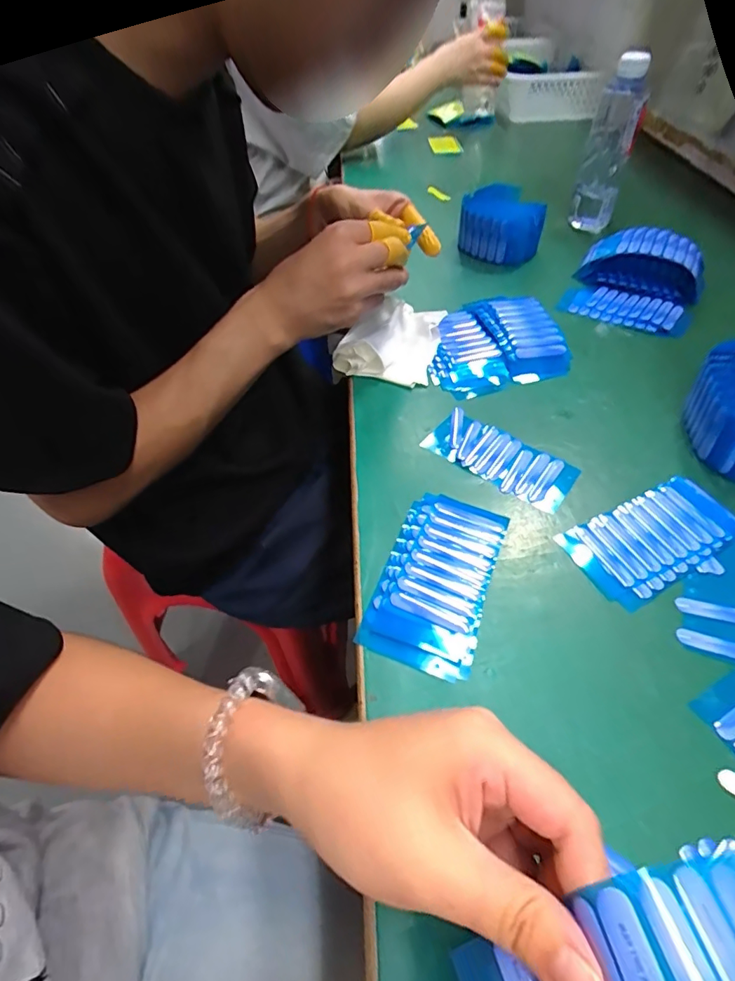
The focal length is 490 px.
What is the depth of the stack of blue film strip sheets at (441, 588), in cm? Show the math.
Opposite edges: (466, 503), (408, 666)
Real span ≈ 11.6 cm
Span in the image = √((466 - 408)² + (666 - 503)²) = 173 px
Depth = focal length · real span / span in the image = 490 · 11.6 / 173 = 32.9 cm
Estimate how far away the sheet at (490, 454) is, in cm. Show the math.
Opposite edges: (435, 427), (566, 496)
Real span ≈ 12.1 cm
Span in the image = √((566 - 435)² + (496 - 427)²) = 148 px
Depth = focal length · real span / span in the image = 490 · 12.1 / 148 = 40.1 cm
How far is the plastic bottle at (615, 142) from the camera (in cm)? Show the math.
Opposite edges: (637, 50), (583, 232)
Real span ≈ 24.4 cm
Span in the image = √((637 - 583)² + (232 - 50)²) = 190 px
Depth = focal length · real span / span in the image = 490 · 24.4 / 190 = 62.9 cm
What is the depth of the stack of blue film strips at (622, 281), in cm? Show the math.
Opposite edges: (563, 296), (700, 296)
Real span ≈ 15.1 cm
Span in the image = 700 - 563 = 137 px
Depth = focal length · real span / span in the image = 490 · 15.1 / 137 = 54.0 cm
